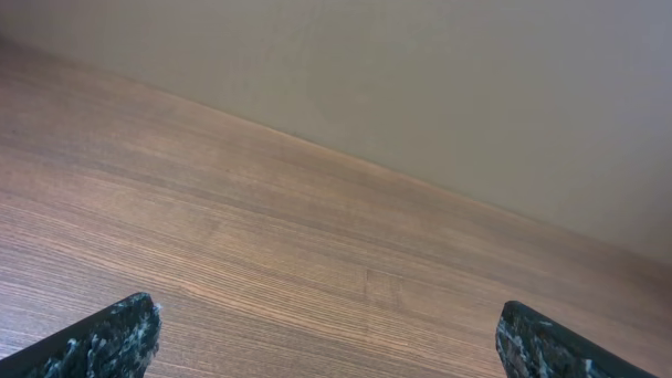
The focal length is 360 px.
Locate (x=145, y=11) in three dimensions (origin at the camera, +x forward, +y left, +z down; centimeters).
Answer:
(53.9, 29.2, -27.1)

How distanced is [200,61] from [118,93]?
0.131 metres

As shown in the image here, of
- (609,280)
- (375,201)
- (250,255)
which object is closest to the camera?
(250,255)

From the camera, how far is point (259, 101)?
59.8cm

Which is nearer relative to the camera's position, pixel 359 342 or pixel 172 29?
pixel 359 342

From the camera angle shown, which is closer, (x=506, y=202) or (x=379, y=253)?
(x=379, y=253)

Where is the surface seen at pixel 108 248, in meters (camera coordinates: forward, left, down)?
(0.296, 0.190, 0.050)

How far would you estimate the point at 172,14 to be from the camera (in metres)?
0.539

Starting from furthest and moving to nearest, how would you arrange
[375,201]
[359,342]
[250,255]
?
1. [375,201]
2. [250,255]
3. [359,342]

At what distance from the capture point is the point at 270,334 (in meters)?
0.282

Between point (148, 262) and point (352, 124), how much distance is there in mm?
401

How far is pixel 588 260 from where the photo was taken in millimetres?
609

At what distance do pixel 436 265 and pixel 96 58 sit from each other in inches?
24.12

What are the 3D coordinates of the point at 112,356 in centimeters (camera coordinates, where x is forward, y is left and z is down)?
(7.6, 4.8, 3.6)

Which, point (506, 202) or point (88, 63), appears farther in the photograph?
point (506, 202)

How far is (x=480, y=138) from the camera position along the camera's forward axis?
24.05 inches

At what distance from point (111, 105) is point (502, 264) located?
58.6 cm

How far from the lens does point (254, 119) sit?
0.613 meters

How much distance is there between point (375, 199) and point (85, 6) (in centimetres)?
53.1

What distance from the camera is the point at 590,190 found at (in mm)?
646

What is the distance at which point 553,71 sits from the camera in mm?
554

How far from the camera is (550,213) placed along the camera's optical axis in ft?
2.206

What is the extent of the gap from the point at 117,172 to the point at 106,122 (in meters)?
0.118
